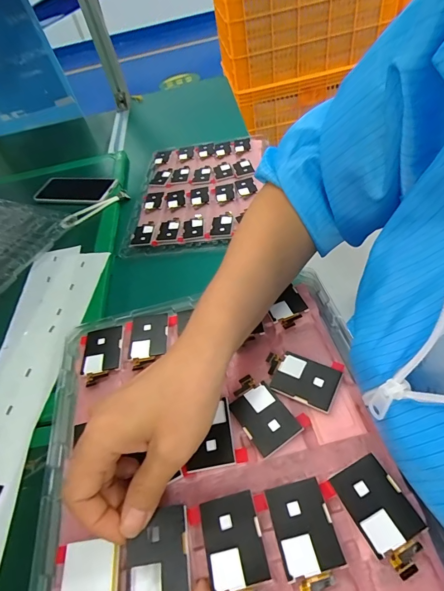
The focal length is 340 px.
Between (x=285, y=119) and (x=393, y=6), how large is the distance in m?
0.53

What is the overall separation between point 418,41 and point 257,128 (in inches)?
55.94

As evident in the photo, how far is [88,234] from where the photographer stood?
58.4 centimetres

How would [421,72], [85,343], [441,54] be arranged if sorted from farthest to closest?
[85,343]
[421,72]
[441,54]

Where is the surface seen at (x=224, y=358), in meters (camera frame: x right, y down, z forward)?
(0.002, 0.040, 0.216)

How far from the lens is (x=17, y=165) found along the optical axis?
0.97 metres

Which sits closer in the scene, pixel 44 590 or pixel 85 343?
pixel 44 590

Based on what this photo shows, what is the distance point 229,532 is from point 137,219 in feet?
1.71

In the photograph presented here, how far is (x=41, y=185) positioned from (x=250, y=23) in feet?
3.48

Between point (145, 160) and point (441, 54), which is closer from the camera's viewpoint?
point (441, 54)

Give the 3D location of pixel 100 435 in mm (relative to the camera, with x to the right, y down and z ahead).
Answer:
(-67, 78, 191)

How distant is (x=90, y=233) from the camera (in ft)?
1.92

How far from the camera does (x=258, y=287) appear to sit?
0.846 ft

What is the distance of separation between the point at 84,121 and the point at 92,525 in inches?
39.55

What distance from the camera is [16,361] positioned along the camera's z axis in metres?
0.43

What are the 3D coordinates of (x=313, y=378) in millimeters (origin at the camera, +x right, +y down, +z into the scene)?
(71, 64, 266)

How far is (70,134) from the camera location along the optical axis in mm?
965

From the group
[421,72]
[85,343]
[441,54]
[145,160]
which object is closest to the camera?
[441,54]

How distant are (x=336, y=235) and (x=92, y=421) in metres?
0.24

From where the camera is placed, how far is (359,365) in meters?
0.21

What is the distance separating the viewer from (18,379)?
419 mm

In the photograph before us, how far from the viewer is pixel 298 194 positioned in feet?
0.93

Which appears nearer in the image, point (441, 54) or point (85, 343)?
point (441, 54)
